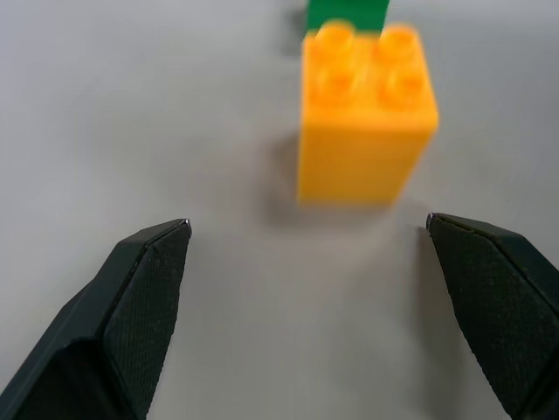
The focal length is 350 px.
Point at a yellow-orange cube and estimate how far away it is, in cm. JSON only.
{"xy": [367, 114], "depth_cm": 7.9}
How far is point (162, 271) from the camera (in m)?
0.079
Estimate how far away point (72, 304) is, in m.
0.064
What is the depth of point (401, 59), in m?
0.084
